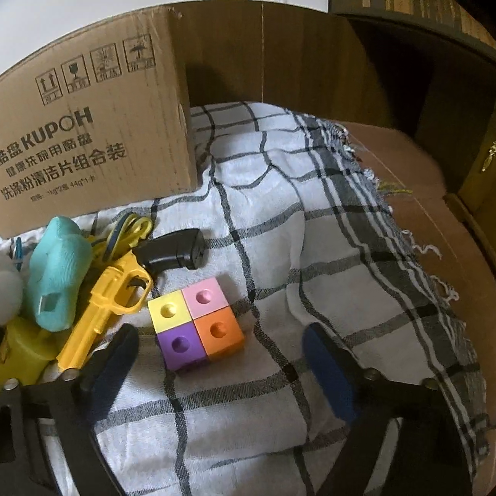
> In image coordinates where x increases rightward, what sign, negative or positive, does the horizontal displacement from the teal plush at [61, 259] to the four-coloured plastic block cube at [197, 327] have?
positive
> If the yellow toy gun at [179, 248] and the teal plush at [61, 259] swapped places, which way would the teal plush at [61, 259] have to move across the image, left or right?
right
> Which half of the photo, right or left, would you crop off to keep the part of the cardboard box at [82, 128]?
right
